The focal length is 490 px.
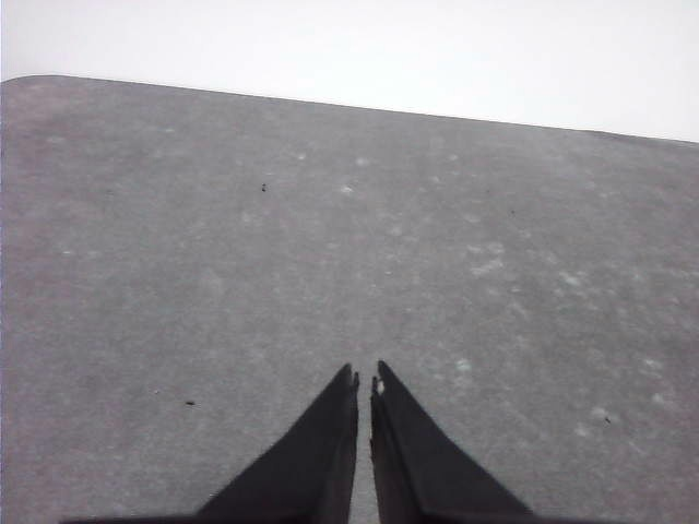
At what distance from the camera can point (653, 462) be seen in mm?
253

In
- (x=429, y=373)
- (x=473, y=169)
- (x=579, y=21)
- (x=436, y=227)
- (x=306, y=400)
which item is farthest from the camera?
(x=579, y=21)

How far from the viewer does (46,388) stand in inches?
9.66

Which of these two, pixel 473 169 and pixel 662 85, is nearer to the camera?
pixel 473 169

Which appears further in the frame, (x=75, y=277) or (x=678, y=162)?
(x=678, y=162)

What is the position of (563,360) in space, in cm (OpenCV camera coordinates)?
(12.4, 6.2, 31.0)

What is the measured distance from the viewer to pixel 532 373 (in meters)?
0.296

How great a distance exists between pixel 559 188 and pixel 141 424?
1.543 feet

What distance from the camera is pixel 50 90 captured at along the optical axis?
61.3 cm

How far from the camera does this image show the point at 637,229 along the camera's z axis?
1.570ft

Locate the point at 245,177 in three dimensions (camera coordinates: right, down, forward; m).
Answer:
(-0.112, -0.079, 0.471)

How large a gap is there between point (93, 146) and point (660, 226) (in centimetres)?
56.0

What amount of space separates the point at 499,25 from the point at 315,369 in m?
0.567

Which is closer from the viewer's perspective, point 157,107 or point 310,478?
point 310,478

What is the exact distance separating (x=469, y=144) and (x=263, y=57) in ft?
0.970

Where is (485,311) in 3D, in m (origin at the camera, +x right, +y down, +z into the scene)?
(0.084, 0.035, 0.341)

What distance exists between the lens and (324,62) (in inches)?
26.40

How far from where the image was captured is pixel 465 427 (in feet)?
0.843

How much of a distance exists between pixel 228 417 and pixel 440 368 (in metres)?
0.121

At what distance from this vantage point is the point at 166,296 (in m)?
0.314

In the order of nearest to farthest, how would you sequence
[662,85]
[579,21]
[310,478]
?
1. [310,478]
2. [579,21]
3. [662,85]

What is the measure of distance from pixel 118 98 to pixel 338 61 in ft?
0.922

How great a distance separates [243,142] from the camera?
21.36 inches
